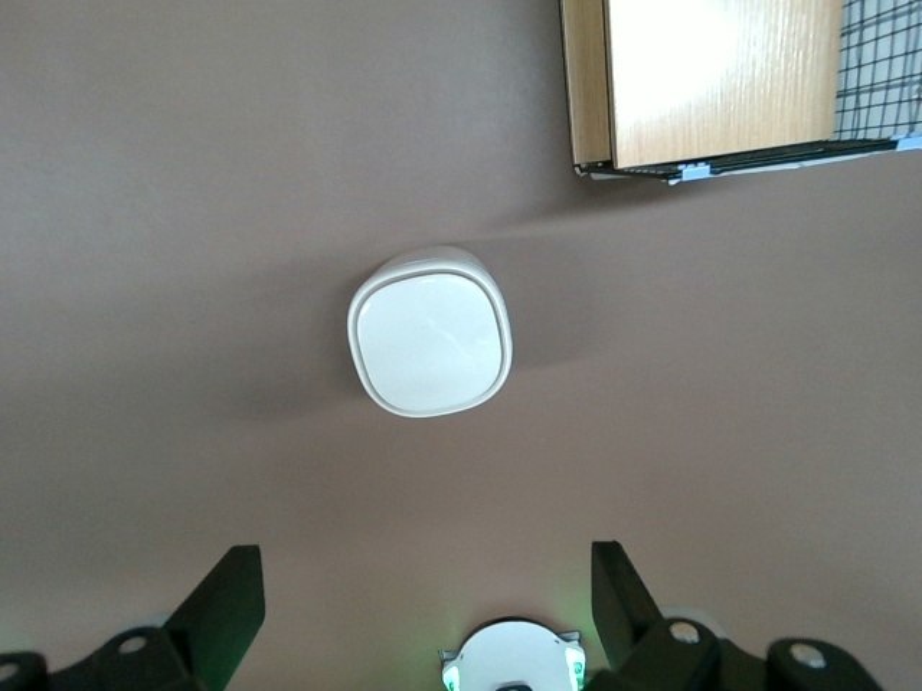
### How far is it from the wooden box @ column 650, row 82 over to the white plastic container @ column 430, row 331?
approx. 24.6 centimeters

